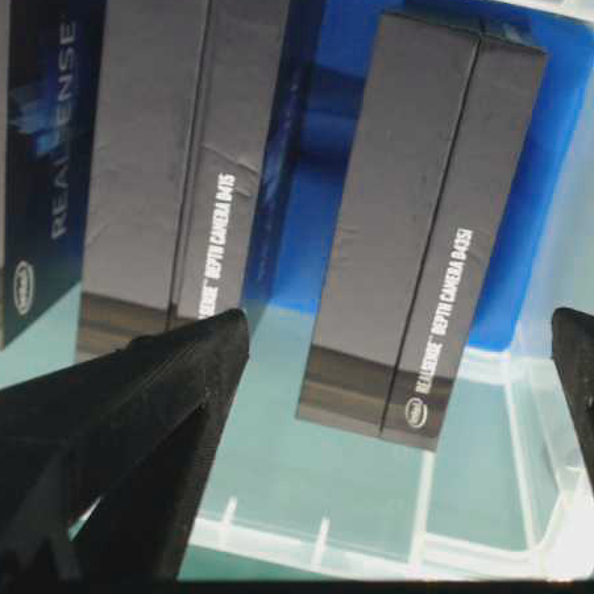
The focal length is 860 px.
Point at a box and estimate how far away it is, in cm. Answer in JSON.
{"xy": [419, 79], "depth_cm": 26.1}
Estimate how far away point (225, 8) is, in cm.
25.8
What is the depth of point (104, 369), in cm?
11.5
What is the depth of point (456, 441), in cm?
32.9
